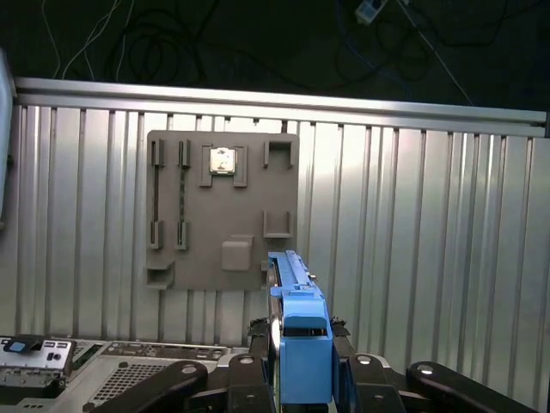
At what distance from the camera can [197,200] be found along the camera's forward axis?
1.521 ft

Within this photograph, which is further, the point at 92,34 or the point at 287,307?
the point at 92,34

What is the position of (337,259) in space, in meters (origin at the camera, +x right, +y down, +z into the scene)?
(0.088, 0.069, 0.481)

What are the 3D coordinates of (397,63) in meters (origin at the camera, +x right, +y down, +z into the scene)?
(0.464, -0.558, 1.277)

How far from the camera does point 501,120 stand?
0.486 m

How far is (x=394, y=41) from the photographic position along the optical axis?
1272mm

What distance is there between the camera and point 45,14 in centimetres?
126.0

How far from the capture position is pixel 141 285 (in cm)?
47.4

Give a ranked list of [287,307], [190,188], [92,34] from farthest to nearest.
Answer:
[92,34], [190,188], [287,307]

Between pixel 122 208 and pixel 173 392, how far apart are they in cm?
42.3

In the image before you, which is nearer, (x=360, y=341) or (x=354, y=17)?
(x=360, y=341)

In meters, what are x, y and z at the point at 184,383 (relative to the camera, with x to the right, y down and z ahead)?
(-0.025, 0.048, 0.095)

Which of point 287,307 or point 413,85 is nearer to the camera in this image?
point 287,307

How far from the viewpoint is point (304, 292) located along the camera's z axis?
0.152m

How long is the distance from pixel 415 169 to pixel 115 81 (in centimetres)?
120.2

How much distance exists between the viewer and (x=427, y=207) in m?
0.483

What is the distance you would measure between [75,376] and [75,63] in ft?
4.190

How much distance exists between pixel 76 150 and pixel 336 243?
38.3cm

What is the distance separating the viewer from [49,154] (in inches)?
18.17

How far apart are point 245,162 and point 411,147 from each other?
0.235 metres

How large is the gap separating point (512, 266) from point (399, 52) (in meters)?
1.045

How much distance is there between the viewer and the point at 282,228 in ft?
1.532

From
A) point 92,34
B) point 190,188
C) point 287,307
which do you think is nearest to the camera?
point 287,307
